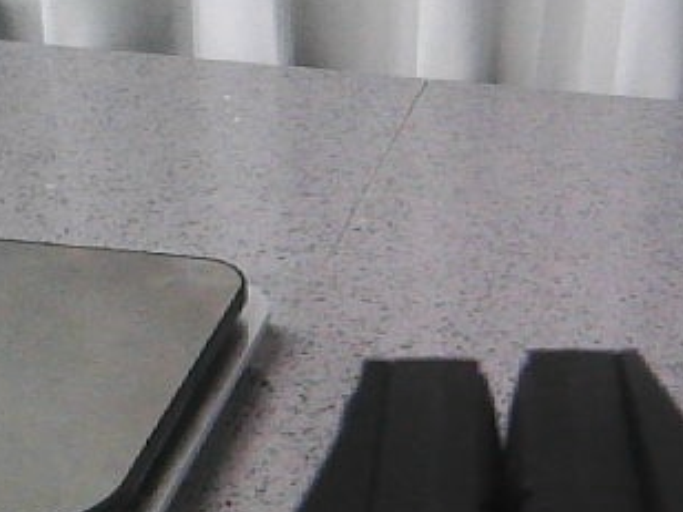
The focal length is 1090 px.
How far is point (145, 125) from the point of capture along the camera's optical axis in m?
0.64

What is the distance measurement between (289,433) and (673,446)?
12.50 inches

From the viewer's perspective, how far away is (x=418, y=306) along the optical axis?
0.47 m

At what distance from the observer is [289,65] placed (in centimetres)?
73.3

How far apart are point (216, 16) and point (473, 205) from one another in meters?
0.27

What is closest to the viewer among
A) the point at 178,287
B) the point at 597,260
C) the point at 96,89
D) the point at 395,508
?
the point at 395,508

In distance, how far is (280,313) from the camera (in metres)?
0.47

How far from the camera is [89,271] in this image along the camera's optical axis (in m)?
0.43

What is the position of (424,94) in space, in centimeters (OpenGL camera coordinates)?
(5.2, 10.2, -68.4)

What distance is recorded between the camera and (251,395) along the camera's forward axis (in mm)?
421

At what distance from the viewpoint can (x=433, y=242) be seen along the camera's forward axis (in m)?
0.52

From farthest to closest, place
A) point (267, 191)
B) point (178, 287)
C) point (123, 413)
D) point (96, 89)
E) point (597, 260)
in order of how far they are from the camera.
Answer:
point (96, 89), point (267, 191), point (597, 260), point (178, 287), point (123, 413)

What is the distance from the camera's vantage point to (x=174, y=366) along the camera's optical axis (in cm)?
37.6

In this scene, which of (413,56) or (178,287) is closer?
(178,287)

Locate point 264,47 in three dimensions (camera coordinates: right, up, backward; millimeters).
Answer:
(-51, 139, -729)

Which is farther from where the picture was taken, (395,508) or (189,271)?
(189,271)

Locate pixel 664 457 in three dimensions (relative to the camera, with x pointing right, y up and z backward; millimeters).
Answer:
(26, -17, -89)

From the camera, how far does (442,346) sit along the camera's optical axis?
0.45 metres

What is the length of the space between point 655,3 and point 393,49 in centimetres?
17.8

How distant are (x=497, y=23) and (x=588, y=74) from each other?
0.07 meters

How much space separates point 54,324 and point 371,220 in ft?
0.60

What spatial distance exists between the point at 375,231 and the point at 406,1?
0.787 ft

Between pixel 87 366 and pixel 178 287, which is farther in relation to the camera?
pixel 178 287
